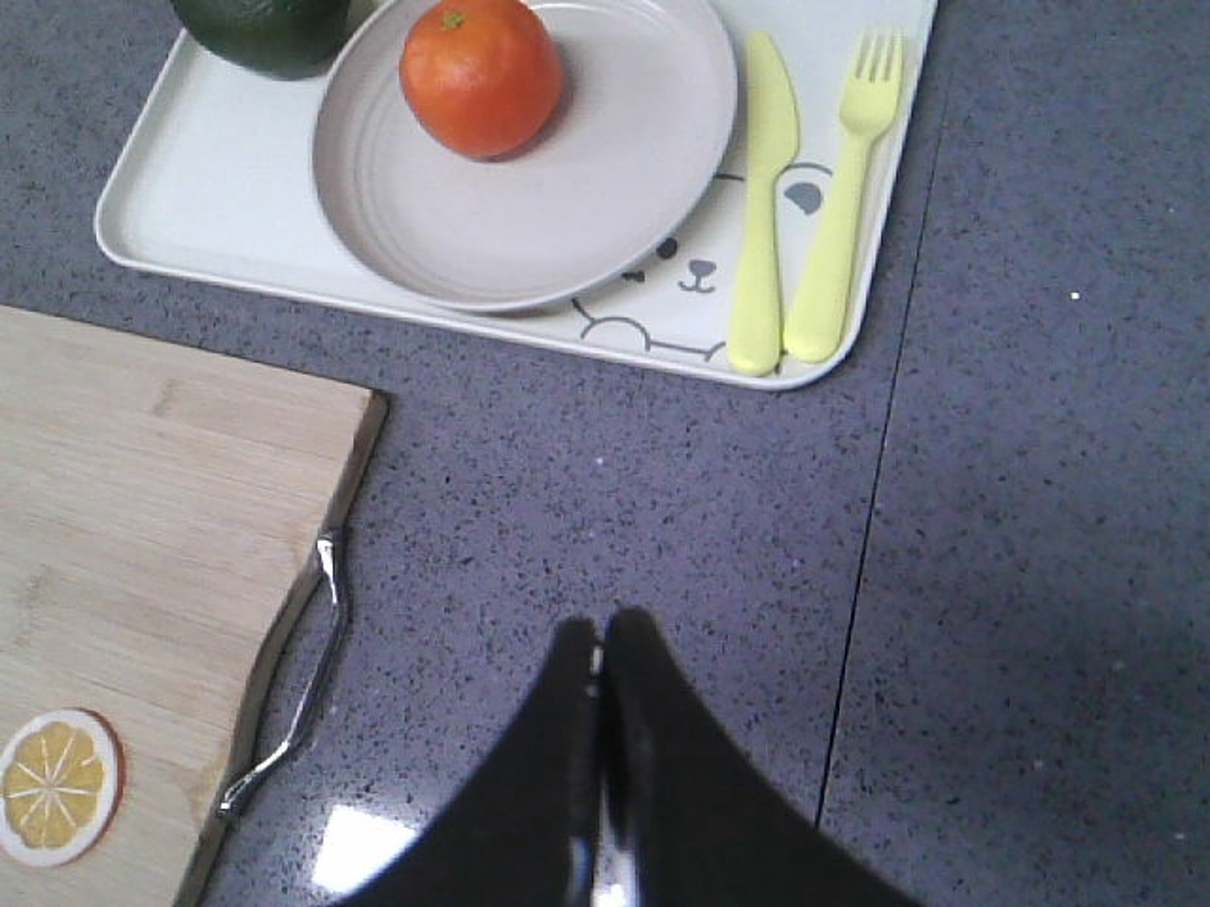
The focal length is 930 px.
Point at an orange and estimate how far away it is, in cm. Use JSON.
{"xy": [481, 67], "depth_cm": 39.2}
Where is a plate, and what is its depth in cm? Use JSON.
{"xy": [522, 231], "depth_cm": 42.7}
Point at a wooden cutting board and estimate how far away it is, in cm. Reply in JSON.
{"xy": [174, 477], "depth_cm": 40.5}
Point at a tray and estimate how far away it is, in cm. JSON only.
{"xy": [208, 199], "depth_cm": 47.0}
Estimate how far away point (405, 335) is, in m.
0.425
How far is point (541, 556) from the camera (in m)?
0.377
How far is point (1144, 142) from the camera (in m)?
0.386
